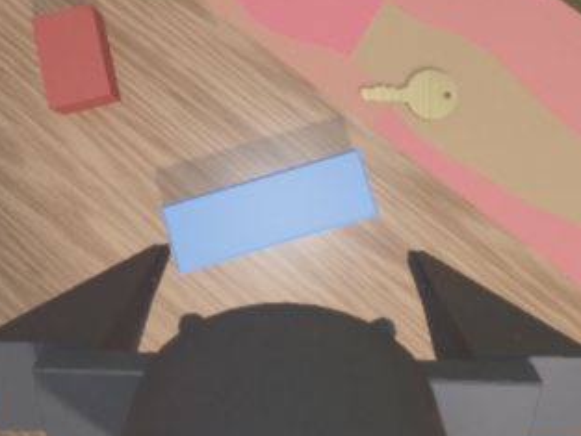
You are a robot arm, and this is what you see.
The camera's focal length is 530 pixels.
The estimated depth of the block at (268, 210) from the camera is 25 cm.
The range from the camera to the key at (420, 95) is 26 cm.
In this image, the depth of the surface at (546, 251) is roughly 27 cm.
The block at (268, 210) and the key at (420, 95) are 10 cm apart.
